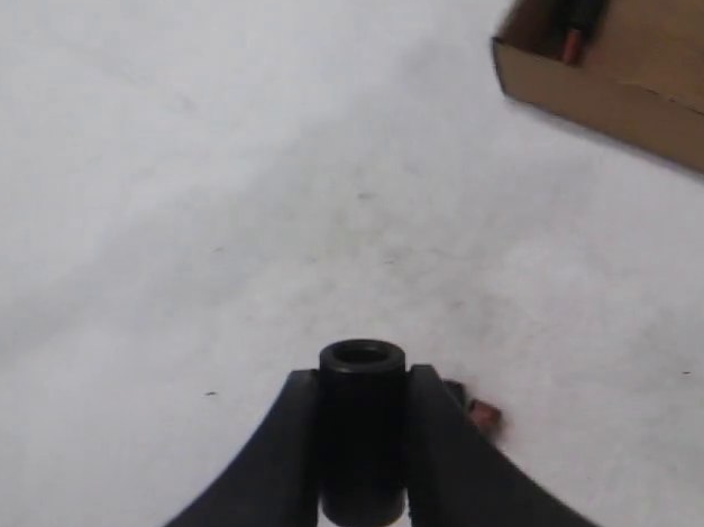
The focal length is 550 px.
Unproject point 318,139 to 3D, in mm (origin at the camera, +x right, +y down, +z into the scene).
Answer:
(-22, -79, 350)

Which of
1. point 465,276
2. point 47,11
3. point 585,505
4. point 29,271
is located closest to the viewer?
point 585,505

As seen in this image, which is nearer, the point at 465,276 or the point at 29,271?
the point at 465,276

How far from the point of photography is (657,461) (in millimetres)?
246

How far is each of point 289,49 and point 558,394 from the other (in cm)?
27.4

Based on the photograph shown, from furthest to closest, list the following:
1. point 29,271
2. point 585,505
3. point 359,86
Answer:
point 29,271 → point 359,86 → point 585,505

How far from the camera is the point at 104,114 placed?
0.43 m

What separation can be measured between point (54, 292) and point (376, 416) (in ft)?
1.21

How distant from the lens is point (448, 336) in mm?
292

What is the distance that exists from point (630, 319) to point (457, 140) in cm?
13.1

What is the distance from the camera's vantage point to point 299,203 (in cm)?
34.5

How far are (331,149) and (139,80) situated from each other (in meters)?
0.18

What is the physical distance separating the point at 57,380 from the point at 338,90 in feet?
0.89

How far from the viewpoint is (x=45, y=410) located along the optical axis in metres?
0.38

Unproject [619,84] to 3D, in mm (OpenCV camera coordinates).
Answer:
(122, -82, 249)

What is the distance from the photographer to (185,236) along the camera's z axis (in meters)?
0.37

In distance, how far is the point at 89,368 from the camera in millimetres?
374

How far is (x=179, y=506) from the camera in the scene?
1.067ft

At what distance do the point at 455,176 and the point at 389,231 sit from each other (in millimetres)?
49

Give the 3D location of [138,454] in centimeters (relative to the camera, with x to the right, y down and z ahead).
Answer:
(-12.9, 11.6, 34.4)

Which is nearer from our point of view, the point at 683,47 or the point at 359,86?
the point at 683,47

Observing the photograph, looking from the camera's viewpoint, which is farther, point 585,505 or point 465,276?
point 465,276

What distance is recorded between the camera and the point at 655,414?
0.25 m
